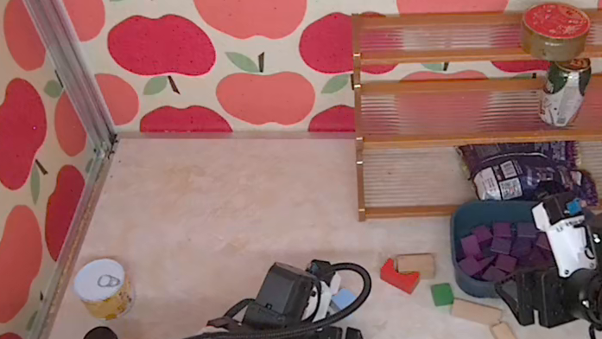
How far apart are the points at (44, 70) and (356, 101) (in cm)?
53.5
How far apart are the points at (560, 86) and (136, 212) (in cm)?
75.2
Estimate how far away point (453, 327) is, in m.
0.98
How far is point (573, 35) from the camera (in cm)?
89.9
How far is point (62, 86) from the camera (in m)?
1.14
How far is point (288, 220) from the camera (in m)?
1.11
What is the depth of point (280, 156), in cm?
120.4
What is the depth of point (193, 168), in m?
1.19
